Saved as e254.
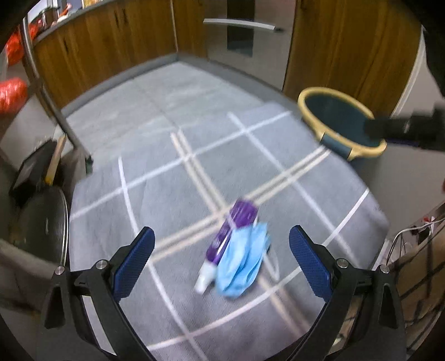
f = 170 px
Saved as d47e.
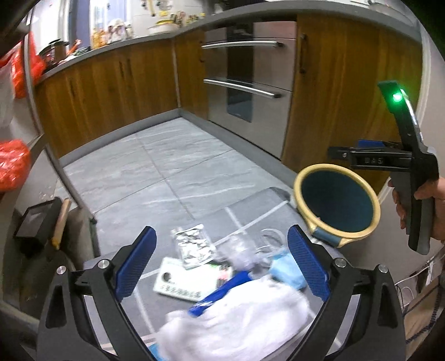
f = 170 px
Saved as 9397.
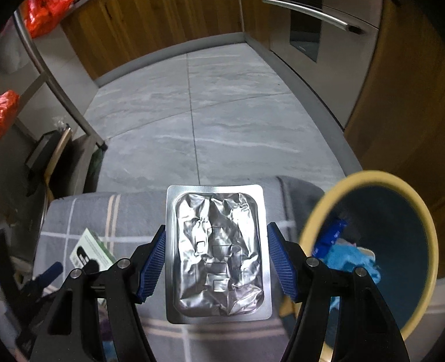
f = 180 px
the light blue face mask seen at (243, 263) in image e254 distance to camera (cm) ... 17.3
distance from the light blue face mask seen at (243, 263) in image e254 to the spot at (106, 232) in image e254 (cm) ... 20.8
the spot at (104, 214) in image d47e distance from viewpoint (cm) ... 66.2
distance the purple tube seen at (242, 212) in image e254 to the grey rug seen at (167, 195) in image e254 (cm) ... 11.9
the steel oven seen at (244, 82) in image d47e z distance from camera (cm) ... 69.5
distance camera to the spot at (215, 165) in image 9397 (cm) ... 54.2
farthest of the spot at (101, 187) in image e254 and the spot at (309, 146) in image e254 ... spot at (309, 146) in image e254
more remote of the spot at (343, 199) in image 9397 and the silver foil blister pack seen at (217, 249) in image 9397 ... spot at (343, 199) in image 9397
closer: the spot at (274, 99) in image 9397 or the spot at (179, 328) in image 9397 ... spot at (179, 328) in image 9397
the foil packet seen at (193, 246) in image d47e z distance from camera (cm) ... 30.2
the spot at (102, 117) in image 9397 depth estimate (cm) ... 81.9
